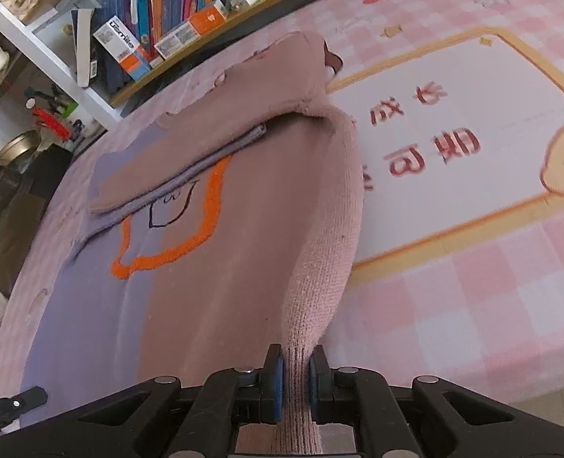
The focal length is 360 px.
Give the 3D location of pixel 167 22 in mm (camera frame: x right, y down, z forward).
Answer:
(-230, -419, 623)

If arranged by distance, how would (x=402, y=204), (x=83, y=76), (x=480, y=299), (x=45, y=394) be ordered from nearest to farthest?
(x=480, y=299) < (x=402, y=204) < (x=45, y=394) < (x=83, y=76)

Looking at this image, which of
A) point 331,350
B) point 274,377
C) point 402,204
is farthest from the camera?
point 402,204

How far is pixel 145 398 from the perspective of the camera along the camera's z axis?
0.076 meters

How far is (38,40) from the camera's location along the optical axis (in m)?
0.542

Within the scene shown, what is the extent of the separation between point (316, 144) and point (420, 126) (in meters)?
0.074

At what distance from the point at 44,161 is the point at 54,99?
0.213 meters

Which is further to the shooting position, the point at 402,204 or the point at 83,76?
the point at 83,76

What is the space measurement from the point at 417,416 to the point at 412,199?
14.9 cm

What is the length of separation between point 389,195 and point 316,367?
0.137 metres

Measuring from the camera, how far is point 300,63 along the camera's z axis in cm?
35.0

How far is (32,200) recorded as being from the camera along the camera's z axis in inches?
25.18

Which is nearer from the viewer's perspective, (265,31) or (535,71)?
(535,71)

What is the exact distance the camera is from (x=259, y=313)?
0.175 meters

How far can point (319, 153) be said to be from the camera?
236mm

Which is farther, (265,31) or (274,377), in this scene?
(265,31)

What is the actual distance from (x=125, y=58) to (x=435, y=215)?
2.228 feet

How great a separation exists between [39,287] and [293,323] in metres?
0.505

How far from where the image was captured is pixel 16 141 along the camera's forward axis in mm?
750

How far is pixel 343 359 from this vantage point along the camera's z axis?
6.65 inches

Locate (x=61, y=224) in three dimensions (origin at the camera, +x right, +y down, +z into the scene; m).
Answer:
(-0.384, -0.017, 0.555)

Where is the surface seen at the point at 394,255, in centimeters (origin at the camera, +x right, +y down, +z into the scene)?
(6.0, 1.3, 18.8)

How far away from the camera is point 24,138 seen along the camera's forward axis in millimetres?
771
